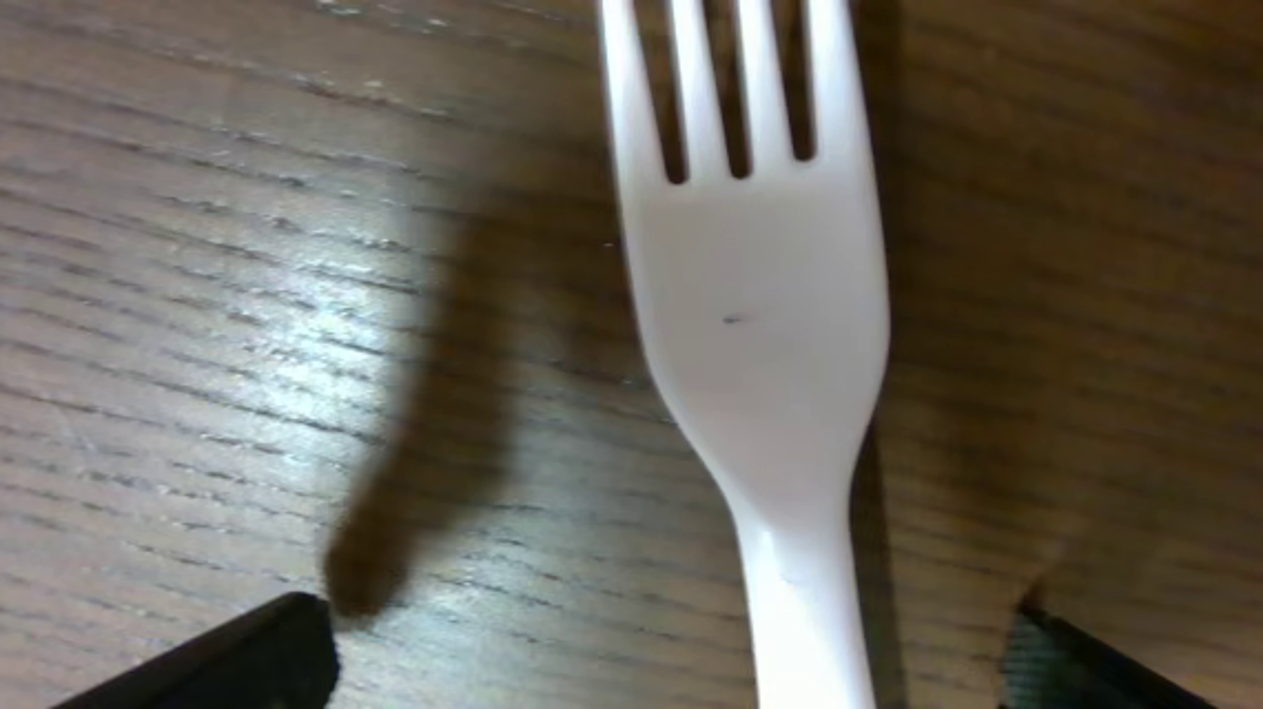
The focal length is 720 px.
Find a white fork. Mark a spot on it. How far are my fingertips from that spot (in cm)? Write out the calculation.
Where the fingertips would meet: at (661, 660), depth ≈ 9.5 cm
White fork: at (754, 251), depth ≈ 7.5 cm
Forward = object depth - fingertip depth = 7.5 - 9.5 = -2.0 cm
Right of the fingertips ≈ 1.0 cm
Down from the fingertips ≈ -5.0 cm
Straight-line distance = √(forward² + right² + down²) = √((-2.0)² + 1.0² + (-5.0)²) = 5.5 cm
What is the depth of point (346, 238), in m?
0.079
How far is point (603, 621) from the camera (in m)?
0.098
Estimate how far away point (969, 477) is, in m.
0.086
